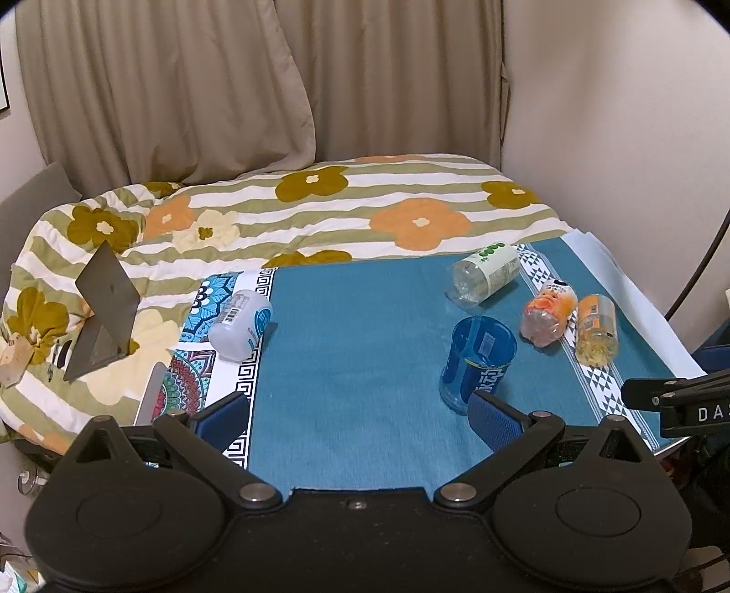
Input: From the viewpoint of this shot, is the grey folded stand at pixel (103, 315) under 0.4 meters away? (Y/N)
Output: N
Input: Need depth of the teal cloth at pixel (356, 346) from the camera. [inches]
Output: 16.5
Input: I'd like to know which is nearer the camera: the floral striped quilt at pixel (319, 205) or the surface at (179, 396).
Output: surface at (179, 396)
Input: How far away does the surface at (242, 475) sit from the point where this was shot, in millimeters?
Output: 65
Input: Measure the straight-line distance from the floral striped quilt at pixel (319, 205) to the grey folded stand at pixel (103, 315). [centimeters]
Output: 72.8
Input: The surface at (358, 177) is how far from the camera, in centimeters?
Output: 115.1
